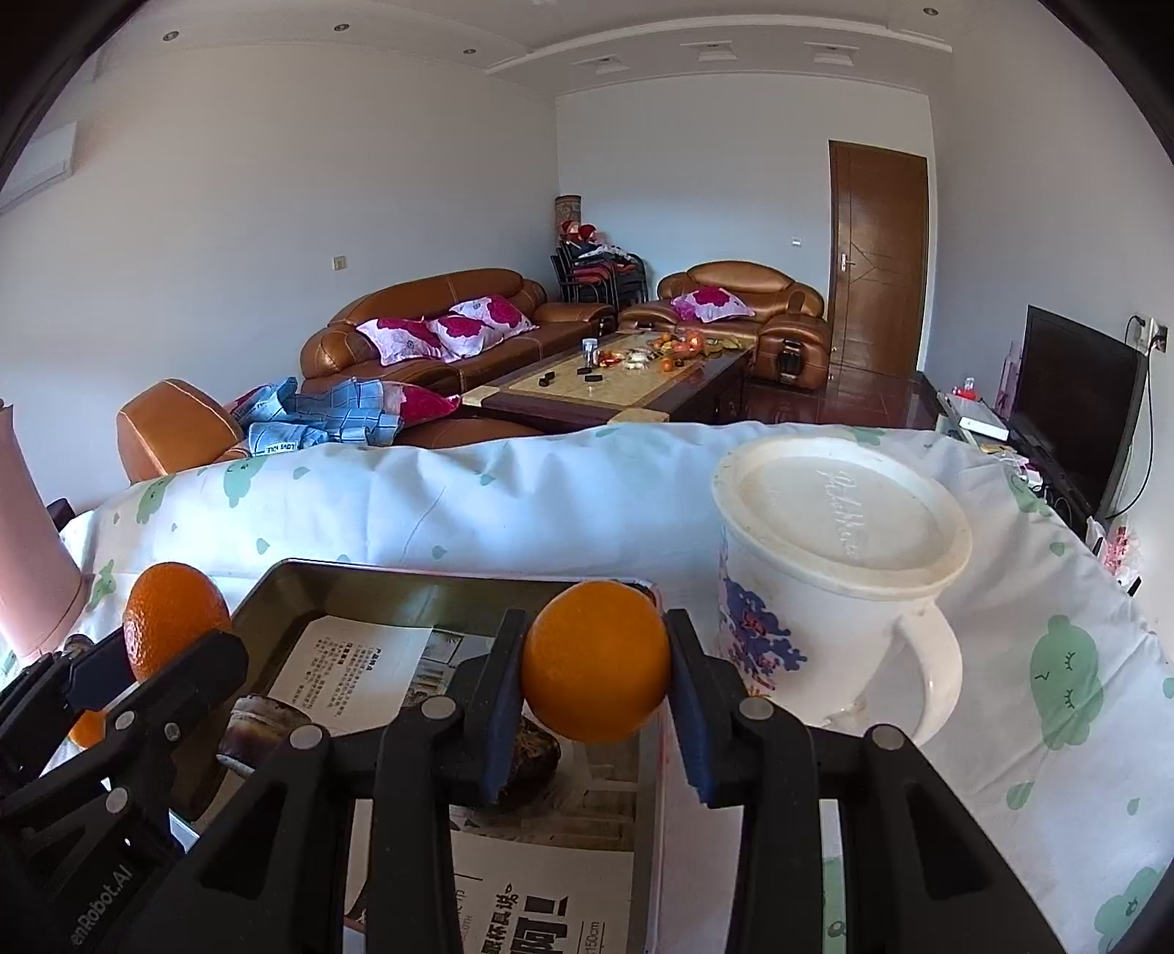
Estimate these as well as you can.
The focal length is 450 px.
Because of the white mug, which side of the frame is the risky lane, right or left?
Right.
If this photo were printed on clear film and viewed from the front, would the orange at column 596, row 664 be on the right or left of the white mug?
Left.
